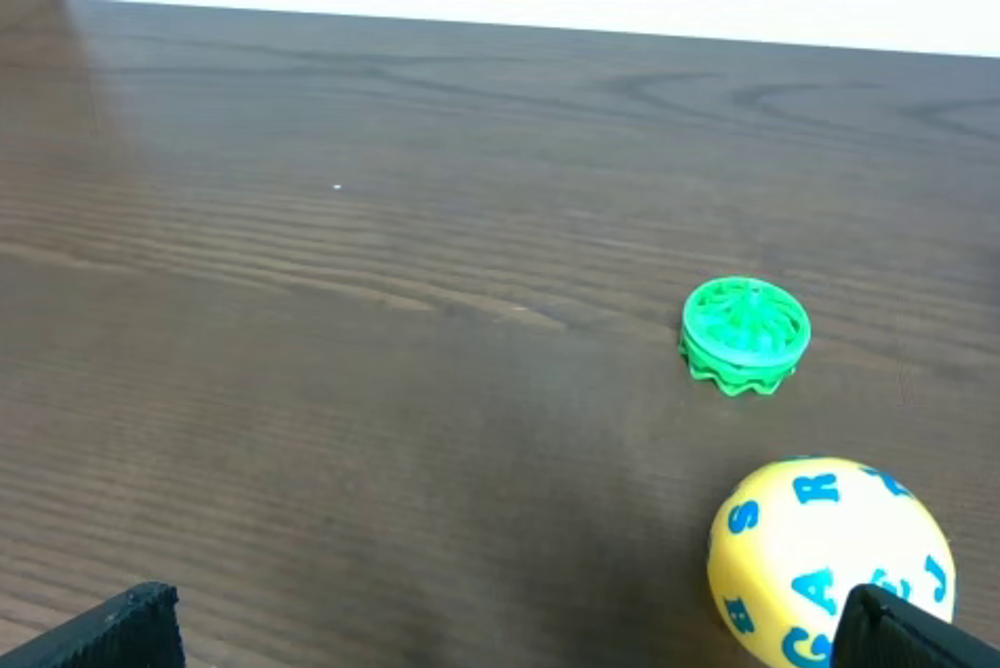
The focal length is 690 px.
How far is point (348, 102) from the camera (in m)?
0.470
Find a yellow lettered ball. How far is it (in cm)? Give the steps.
Position in the image: (822, 527)
Edges: (725, 621), (921, 505)
Size in the image = √((921 − 725)² + (621 − 505)²) = 228 px
Actual size ≈ 6.1 cm
Distance = focal length × actual size / size in the image = 690 × 6.1 / 228 = 18.5 cm
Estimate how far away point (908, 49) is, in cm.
51.6
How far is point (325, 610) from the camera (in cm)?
22.8
